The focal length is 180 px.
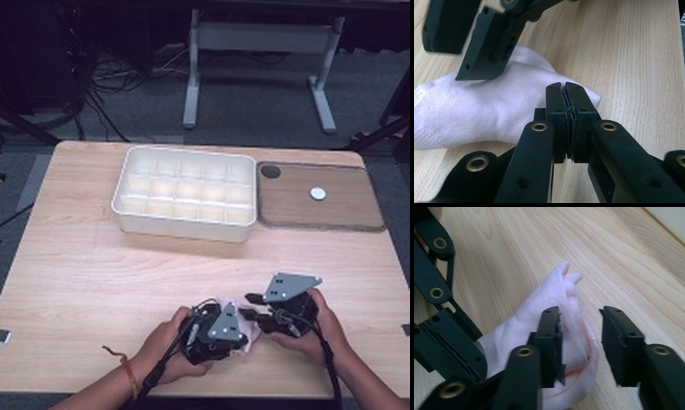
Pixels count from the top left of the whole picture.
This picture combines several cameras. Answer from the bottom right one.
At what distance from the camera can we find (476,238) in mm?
195

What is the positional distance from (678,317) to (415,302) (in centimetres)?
21.3

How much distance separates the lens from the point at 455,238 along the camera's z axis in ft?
0.642

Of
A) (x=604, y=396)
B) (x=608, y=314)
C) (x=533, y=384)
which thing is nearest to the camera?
(x=533, y=384)

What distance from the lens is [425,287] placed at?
91 millimetres

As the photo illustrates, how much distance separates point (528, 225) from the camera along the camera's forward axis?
20.4 centimetres

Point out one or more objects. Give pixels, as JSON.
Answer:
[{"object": "sock", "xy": [543, 308]}]

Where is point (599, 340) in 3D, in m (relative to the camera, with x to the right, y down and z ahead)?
(0.035, 0.022, 0.126)

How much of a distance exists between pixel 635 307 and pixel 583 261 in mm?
65

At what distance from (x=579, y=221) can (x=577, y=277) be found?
131mm

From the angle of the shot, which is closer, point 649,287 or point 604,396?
point 604,396

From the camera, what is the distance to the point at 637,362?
65 mm

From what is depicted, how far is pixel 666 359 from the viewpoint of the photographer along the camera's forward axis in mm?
55

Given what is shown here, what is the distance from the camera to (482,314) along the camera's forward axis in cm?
14.8

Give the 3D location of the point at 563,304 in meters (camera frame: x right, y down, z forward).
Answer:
(0.008, -0.002, 0.096)

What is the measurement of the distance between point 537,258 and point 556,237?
0.114 ft

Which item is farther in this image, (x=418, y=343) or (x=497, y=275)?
(x=497, y=275)

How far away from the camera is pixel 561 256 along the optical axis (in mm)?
179
